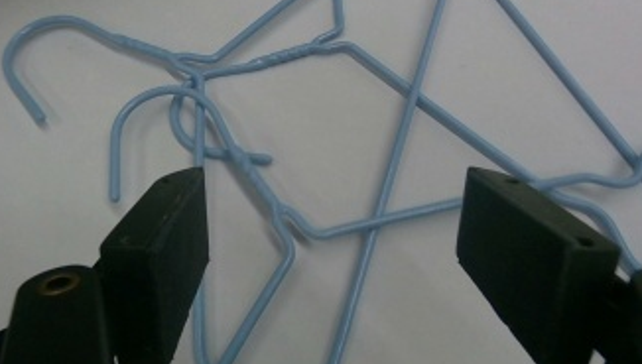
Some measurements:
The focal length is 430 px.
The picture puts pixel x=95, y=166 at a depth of 18.8 centimeters.
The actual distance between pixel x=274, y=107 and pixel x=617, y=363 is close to 17.0 centimeters.
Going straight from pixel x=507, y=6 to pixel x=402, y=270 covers 16.8 centimeters.
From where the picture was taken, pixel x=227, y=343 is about 16.7 centimeters away.
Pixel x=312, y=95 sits 21.5 centimeters from the camera.
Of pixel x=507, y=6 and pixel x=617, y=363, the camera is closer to pixel x=617, y=363.
